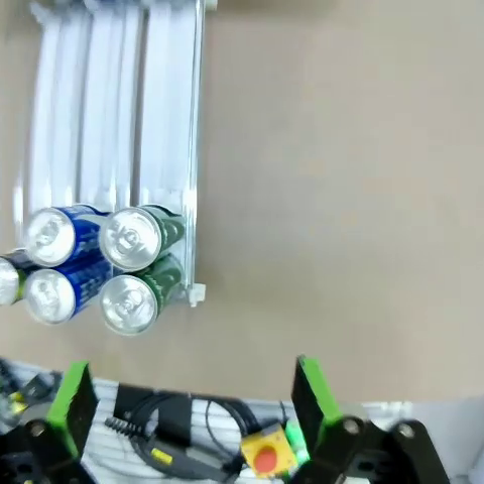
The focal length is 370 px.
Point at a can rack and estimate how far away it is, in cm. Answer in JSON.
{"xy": [115, 126], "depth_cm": 41.0}
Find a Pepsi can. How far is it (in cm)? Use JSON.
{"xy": [62, 236], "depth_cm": 29.3}
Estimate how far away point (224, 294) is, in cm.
42.9
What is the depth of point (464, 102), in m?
0.36
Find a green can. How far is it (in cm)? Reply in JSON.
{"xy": [133, 299], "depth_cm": 29.2}
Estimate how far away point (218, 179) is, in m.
0.41
